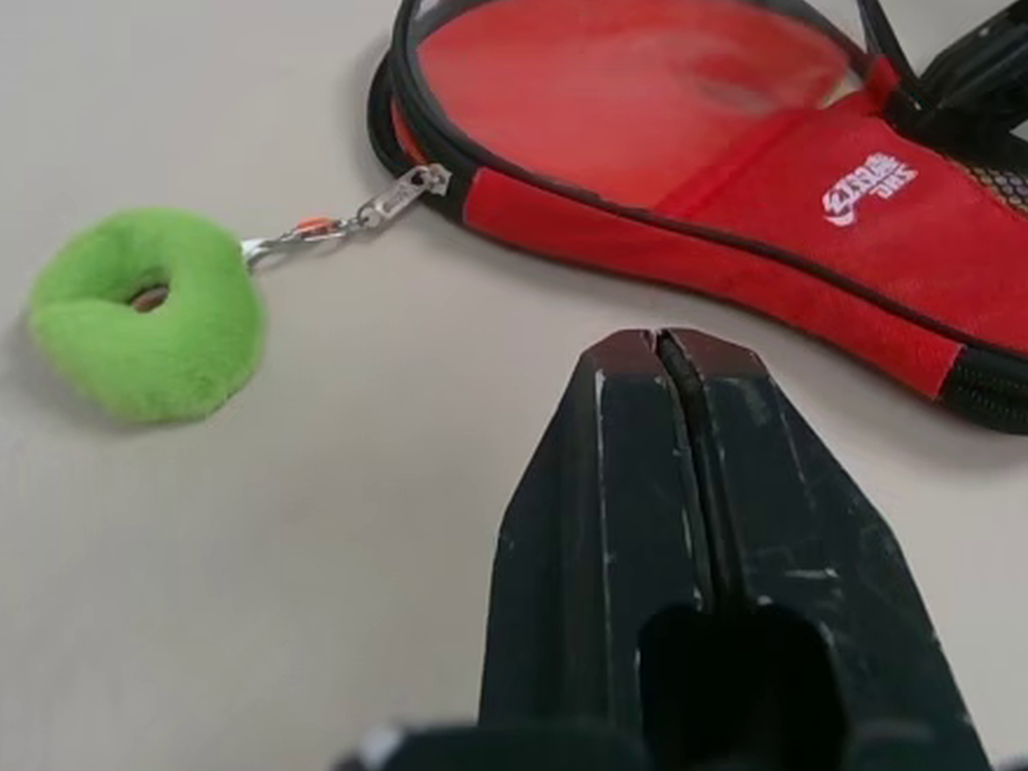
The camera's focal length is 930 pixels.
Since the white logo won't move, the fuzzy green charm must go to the right in the image to meet it.
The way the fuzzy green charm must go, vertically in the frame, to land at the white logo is up.
